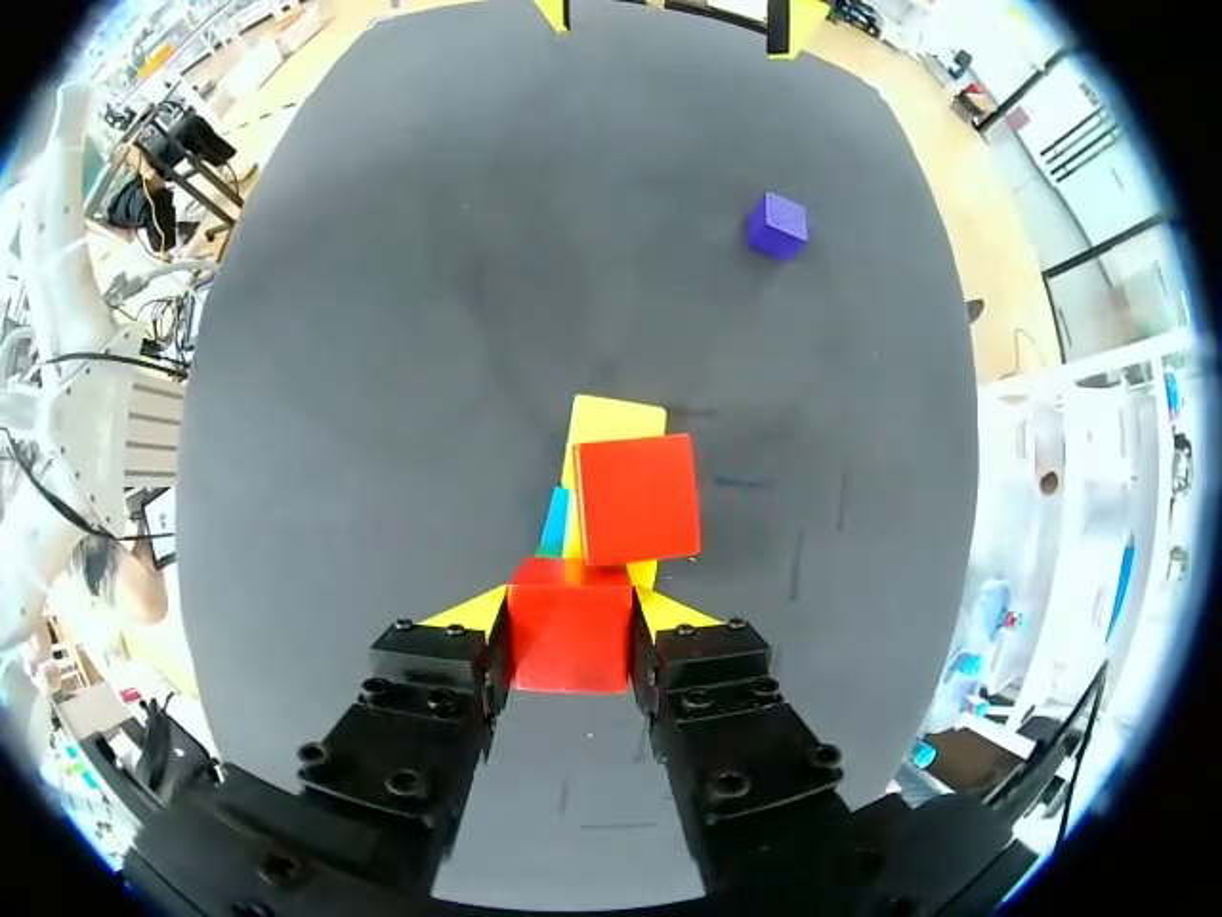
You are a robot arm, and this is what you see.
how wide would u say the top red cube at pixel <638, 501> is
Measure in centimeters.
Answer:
About 3 centimetres.
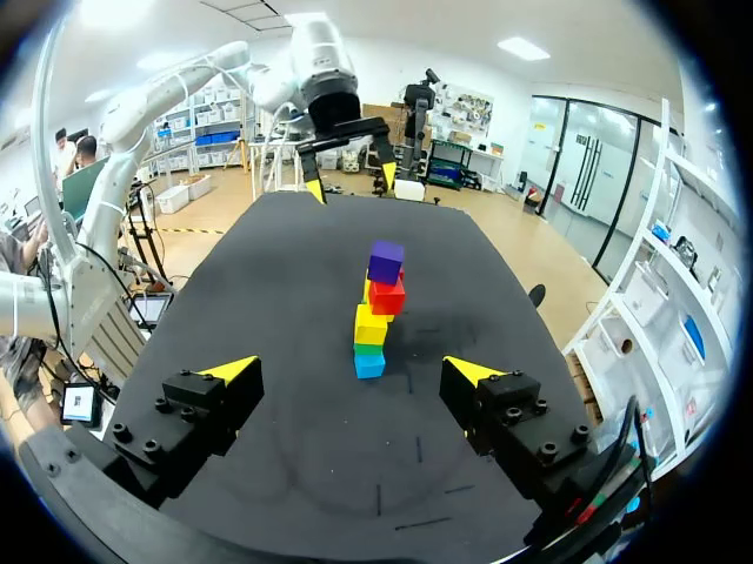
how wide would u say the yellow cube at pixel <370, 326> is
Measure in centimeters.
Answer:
About 3 centimetres.
